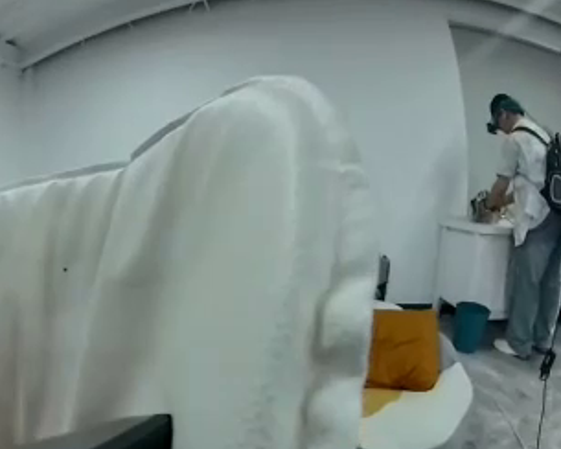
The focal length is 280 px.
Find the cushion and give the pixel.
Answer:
[217,299]

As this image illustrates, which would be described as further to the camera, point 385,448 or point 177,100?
point 177,100

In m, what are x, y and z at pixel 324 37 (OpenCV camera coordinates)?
(0.405, -1.454, 2.125)

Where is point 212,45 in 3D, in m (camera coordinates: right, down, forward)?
(-0.466, -1.487, 2.124)

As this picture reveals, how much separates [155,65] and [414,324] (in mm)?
2580

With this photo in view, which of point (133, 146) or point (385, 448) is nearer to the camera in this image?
point (385, 448)

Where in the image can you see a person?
[528,232]

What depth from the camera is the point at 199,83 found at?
7.051 feet

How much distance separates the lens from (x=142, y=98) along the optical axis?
215.4 cm

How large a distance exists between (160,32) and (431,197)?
100.98 inches

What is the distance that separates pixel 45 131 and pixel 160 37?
1474mm

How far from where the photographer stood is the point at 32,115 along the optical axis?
6.992 ft

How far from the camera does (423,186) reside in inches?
87.13

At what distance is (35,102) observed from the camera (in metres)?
2.127

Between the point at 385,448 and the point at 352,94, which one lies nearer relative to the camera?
the point at 385,448

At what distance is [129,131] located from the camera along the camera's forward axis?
7.139 feet

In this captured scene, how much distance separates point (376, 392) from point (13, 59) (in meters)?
3.954

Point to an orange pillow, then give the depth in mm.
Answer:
(403, 345), 1067 mm

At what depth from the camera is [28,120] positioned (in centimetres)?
213.4

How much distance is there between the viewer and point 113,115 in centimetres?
216.0
